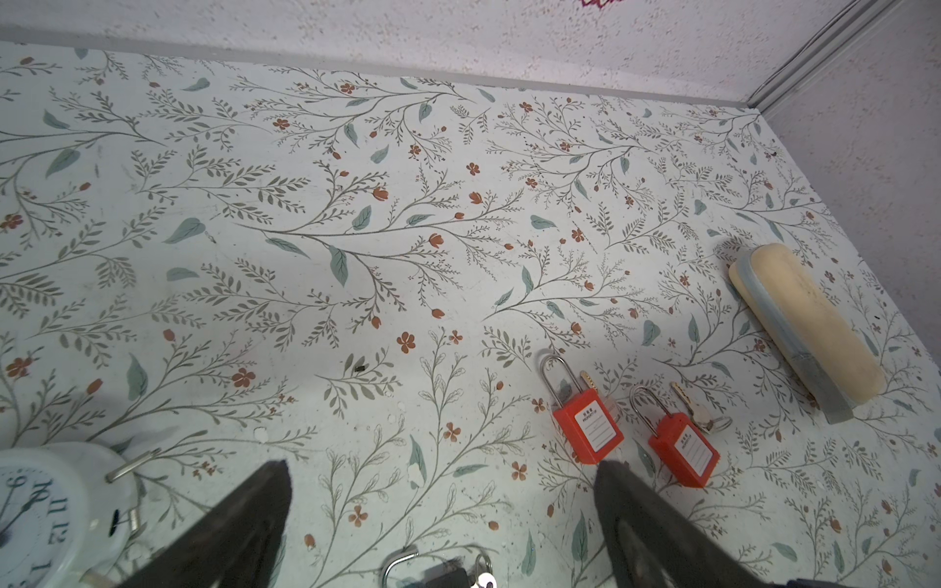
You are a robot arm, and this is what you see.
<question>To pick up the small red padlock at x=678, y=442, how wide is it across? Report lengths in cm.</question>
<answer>around 4.3 centimetres</answer>
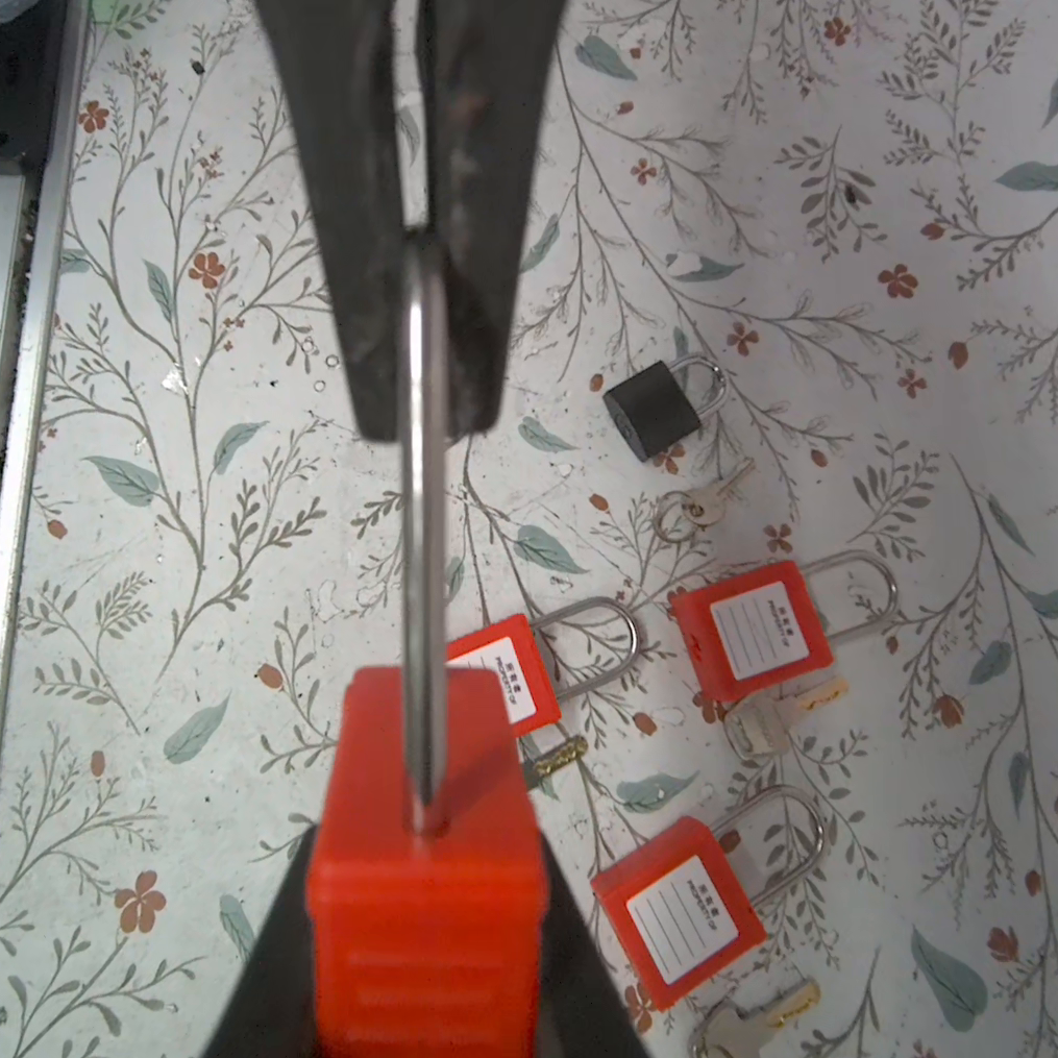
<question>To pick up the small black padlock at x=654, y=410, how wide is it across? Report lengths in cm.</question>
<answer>around 3.1 centimetres</answer>
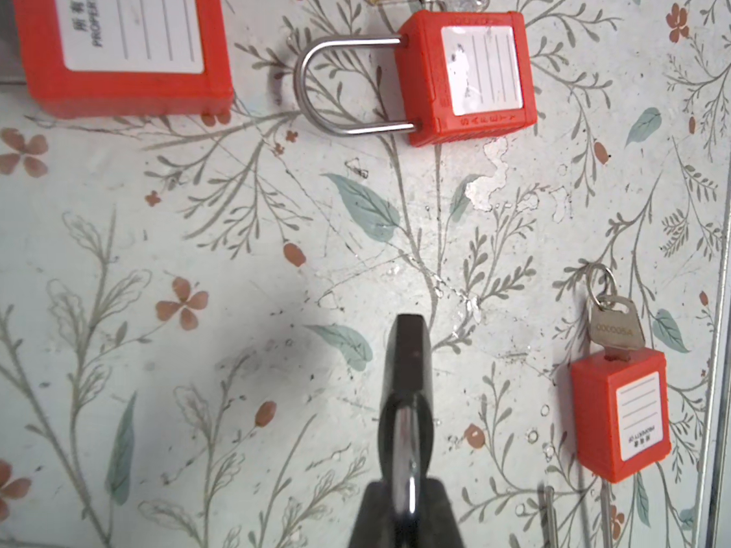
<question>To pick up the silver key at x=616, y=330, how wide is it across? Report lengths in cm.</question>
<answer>around 2.2 centimetres</answer>
